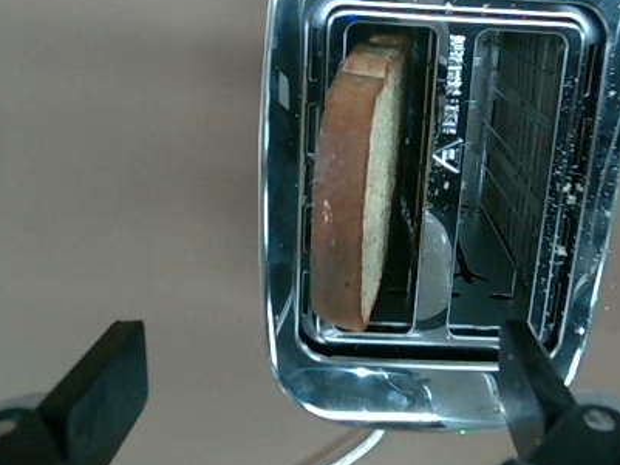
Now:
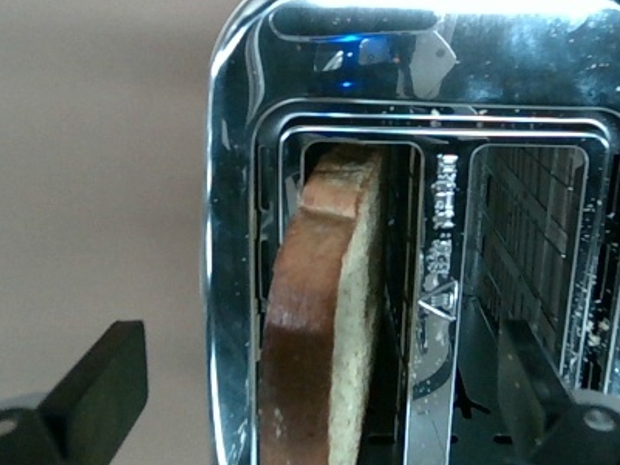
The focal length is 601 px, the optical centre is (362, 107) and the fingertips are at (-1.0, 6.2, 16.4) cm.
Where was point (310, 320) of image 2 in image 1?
[353, 136]
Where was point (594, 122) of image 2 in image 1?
[573, 16]
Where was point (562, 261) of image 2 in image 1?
[547, 135]
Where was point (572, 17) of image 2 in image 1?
out of view
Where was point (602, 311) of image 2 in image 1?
[578, 174]
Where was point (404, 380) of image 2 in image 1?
[416, 236]
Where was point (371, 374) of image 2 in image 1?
[392, 228]
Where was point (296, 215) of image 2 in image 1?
[340, 74]
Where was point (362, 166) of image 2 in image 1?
[390, 47]
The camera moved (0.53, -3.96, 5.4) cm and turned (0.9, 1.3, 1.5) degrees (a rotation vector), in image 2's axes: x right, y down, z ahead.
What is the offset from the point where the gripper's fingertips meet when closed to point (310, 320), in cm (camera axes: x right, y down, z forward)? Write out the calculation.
Match in image 1: (353, 136)
Lens distortion: small
Corrected for the turn = (353, 136) rotated by (-0.9, -1.3, -1.5) degrees = (340, 146)
Disparity in y = 146 − 320 = -174 px
Pixels from centre = 146 − 107 = 39 px
Depth = (focal length × move down − pixels from centre × move ahead) ÷ disparity = (601 × (-3.96) − 39 × 5.4) ÷ (-174) = (-2379.96 − 210.6) ÷ (-174) = -2590.56 ÷ (-174) = 14.9 cm
Right of the camera = (x − centre x) × depth ÷ focal length = (310 − 362) × 14.9 ÷ 601 = -1.3 cm
Down from the camera = (y − centre y) × depth ÷ focal length = (320 − 107) × 14.9 ÷ 601 = 5.3 cm
Offset = (right, down, depth) − fingertips = (-1.3, 5.3, 14.9) − (-1.0, 6.2, 16.4) = (-0.3, -0.9, -1.5) cm
Would closing now pinch that exact spot? maybe
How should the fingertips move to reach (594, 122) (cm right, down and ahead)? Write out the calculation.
Match in image 1: (573, 16)
Lens distortion: small
Corrected for the turn = (573, 16) rotated by (-0.9, -1.3, -1.5) degrees = (555, 21)
Disparity in y = 21 − 122 = -101 px
Pixels from centre = 21 − 107 = -86 px
Depth = (focal length × move down − pixels from centre × move ahead) ÷ disparity = (601 × (-3.96) − (-86) × 5.4) ÷ (-101) = (-2379.96 − (-464.4)) ÷ (-101) = -1915.56 ÷ (-101) = 19.0 cm
Right of the camera = (x − centre x) × depth ÷ focal length = (594 − 362) × 19.0 ÷ 601 = 7.3 cm
Down from the camera = (y − centre y) × depth ÷ focal length = (122 − 107) × 19.0 ÷ 601 = 0.5 cm
Offset = (right, down, depth) − fingertips = (7.3, 0.5, 19.0) − (-1.0, 6.2, 16.4) = (8.3, -5.7, 2.6) cm
Would closing now pinch that exact spot? no
